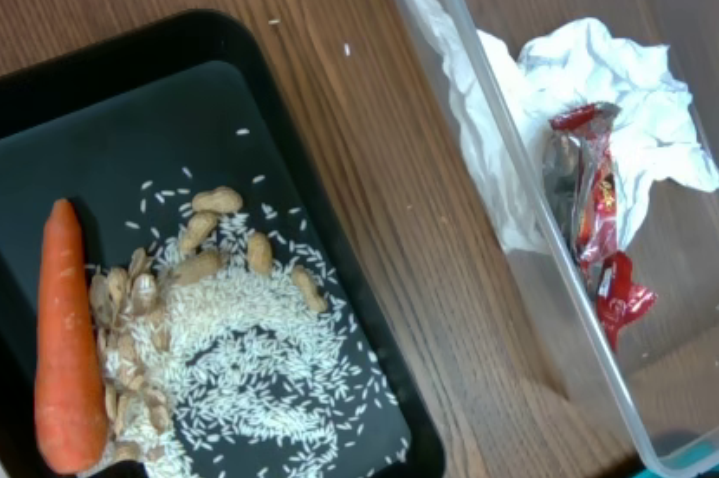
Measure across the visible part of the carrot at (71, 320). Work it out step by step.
Real size ≈ 13.2 cm
Opposite edges: (71, 206), (71, 473)
Size in the image = 473 - 206 = 267 px
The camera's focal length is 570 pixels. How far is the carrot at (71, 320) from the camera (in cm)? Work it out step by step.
Depth = focal length × real size / size in the image = 570 × 13.2 / 267 = 28.2 cm
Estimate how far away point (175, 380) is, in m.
0.30
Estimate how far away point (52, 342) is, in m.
0.27
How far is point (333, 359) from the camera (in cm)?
32.4
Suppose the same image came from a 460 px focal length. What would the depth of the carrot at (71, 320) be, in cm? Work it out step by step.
Depth = focal length × real size / size in the image = 460 × 13.2 / 267 = 22.7 cm
